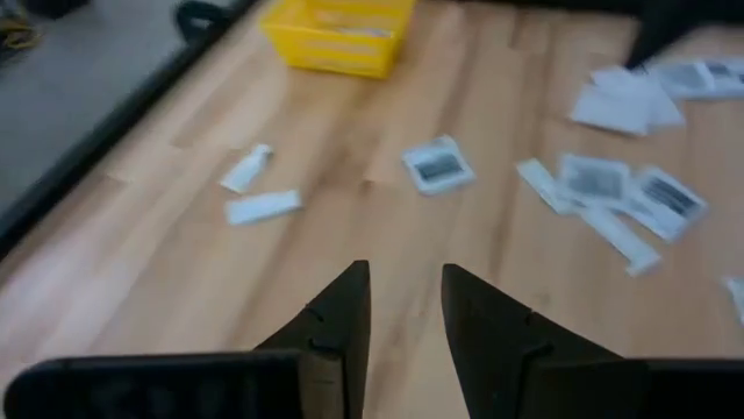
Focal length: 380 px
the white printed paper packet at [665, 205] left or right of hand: right
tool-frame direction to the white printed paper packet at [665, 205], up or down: down
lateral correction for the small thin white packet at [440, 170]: right
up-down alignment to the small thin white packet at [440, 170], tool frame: down 2.4 centimetres
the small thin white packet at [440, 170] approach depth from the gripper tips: 23.4 centimetres
